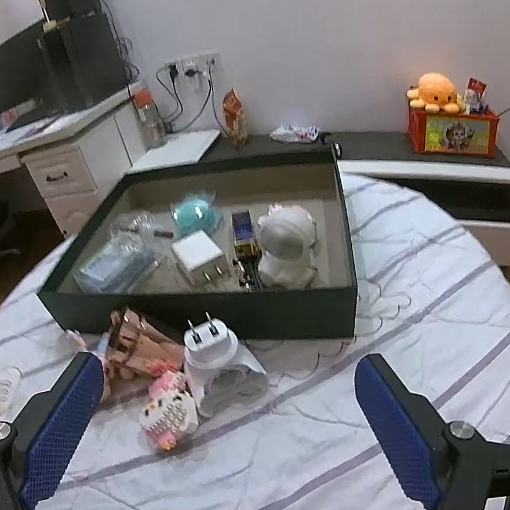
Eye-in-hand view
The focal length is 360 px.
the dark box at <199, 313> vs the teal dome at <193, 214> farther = teal dome
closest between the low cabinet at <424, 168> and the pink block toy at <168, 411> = pink block toy
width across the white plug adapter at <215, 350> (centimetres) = 5
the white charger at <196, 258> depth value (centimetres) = 34
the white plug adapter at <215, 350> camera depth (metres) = 0.23
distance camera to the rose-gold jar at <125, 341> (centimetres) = 25
